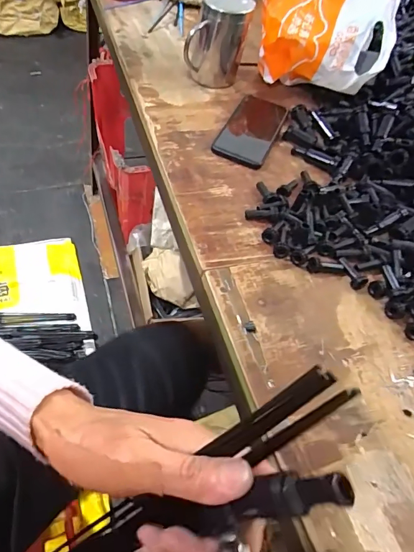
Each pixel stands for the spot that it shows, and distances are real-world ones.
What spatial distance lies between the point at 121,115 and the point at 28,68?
3.018 ft

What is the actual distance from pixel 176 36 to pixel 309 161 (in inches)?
15.35

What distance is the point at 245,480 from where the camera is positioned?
19.8cm

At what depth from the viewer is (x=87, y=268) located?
4.196 feet

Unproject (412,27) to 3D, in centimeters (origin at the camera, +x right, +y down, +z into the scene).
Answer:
(38.0, -47.2, 79.1)

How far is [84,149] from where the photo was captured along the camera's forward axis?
1.478 m

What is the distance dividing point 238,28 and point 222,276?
0.392 m

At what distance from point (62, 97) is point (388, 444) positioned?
1.718 meters

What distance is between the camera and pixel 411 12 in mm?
827

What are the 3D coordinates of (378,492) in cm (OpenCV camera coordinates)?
(13.4, 17.3, 35.8)

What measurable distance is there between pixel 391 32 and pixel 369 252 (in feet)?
1.106

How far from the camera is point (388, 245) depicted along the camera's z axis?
500 millimetres

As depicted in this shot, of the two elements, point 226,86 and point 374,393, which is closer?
point 374,393

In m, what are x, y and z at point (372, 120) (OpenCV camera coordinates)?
(0.231, -0.226, 0.602)

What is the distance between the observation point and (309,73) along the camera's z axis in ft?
2.041

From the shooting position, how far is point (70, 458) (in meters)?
0.212

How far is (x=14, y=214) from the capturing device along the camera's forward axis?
4.219 ft

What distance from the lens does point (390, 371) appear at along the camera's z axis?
1.387ft

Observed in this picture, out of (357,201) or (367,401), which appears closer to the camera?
(367,401)

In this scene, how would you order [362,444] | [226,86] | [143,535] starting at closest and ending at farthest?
[143,535] → [362,444] → [226,86]

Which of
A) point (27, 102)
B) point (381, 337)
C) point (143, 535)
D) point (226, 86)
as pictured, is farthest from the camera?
point (27, 102)

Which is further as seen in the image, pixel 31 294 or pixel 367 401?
pixel 31 294

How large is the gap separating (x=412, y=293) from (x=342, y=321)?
89 mm
